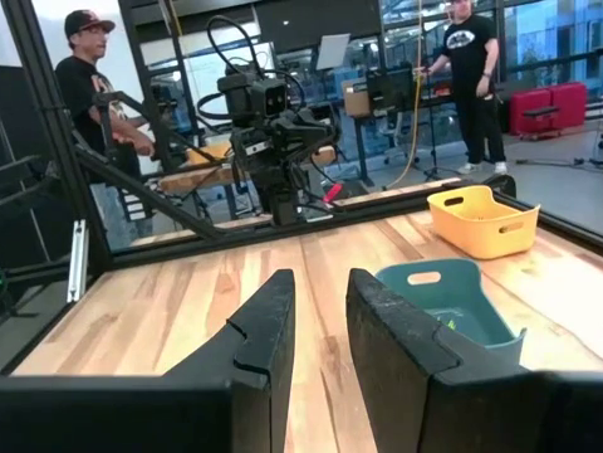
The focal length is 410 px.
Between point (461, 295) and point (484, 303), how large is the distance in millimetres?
34

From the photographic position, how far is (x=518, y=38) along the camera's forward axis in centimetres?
436.4

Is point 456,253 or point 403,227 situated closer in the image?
point 456,253

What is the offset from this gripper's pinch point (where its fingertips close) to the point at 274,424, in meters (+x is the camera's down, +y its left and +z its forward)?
(0.014, 0.012, -0.042)

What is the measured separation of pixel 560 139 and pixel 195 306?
516.6cm

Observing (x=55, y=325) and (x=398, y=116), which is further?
(x=398, y=116)

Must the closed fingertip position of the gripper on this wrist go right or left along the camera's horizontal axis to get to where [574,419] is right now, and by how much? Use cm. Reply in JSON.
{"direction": "right", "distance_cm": 1.8}

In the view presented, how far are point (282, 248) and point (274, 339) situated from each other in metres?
0.647

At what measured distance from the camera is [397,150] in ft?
15.232

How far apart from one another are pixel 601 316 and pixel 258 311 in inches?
17.02

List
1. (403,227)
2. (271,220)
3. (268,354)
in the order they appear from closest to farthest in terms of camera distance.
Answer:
(268,354), (403,227), (271,220)

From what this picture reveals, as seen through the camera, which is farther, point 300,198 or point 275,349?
point 300,198

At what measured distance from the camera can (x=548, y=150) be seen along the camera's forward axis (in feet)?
13.905

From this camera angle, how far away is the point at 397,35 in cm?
390.3

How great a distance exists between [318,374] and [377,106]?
4.037 meters

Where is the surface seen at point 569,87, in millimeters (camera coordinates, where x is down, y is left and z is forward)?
(-1528, -2951, 4549)

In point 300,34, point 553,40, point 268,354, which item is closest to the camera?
point 268,354

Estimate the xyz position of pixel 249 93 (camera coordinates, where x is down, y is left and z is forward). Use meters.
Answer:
(-0.203, 0.080, 0.624)

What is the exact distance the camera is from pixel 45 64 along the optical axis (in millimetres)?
662

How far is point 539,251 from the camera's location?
541 mm

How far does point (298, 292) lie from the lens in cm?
54.1

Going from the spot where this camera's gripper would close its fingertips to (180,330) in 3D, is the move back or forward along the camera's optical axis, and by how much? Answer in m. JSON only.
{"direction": "forward", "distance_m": 0.387}

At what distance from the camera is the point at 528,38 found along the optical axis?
436.5cm

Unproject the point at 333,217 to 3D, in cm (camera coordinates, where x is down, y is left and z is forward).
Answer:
(-1.8, -5.9, 77.0)

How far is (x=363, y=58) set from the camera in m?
3.994

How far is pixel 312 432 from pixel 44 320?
48.2 centimetres

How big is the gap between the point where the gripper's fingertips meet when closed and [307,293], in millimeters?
433
